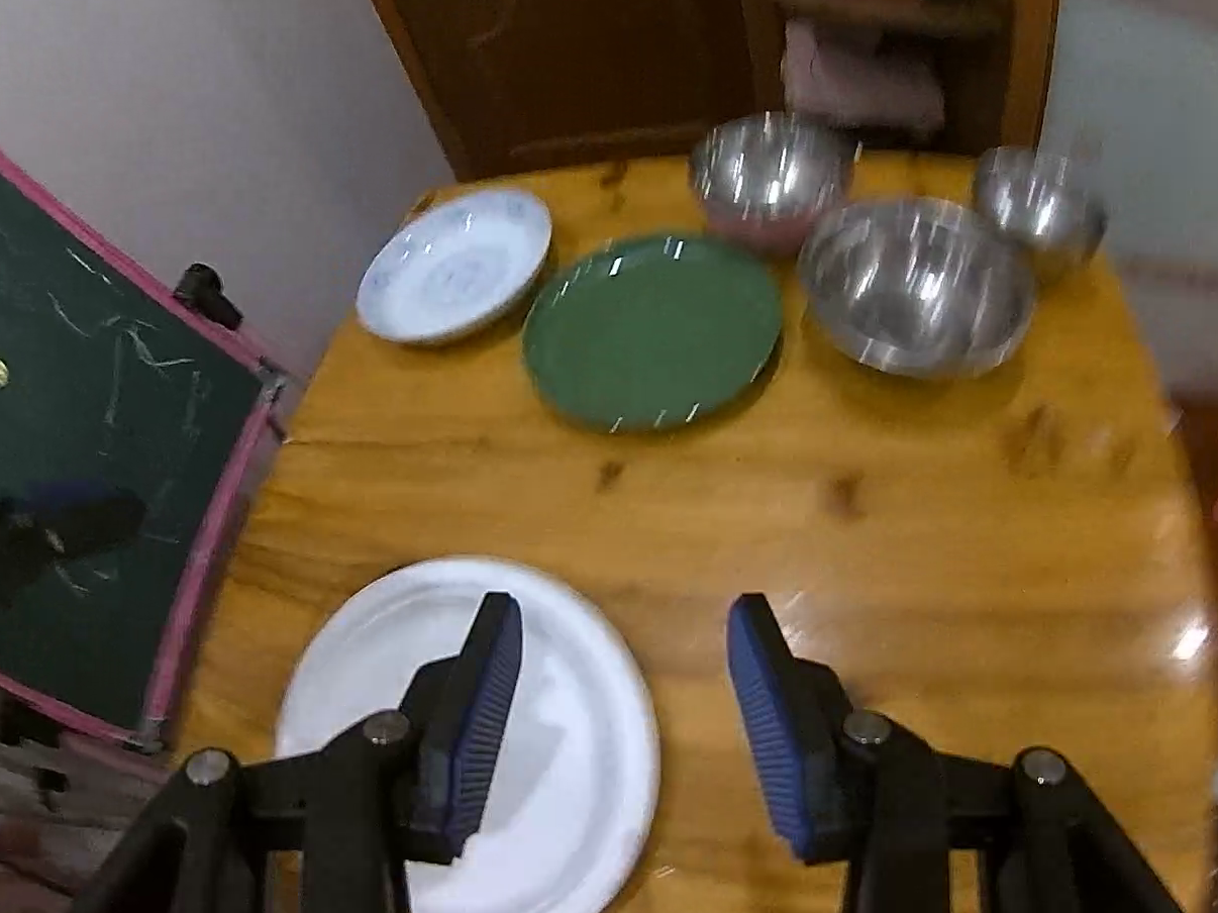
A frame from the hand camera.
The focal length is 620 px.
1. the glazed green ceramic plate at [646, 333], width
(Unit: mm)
approximately 176 mm
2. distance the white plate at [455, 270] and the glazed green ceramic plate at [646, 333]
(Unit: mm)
approximately 202 mm
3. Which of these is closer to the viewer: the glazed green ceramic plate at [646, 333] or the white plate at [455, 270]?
the glazed green ceramic plate
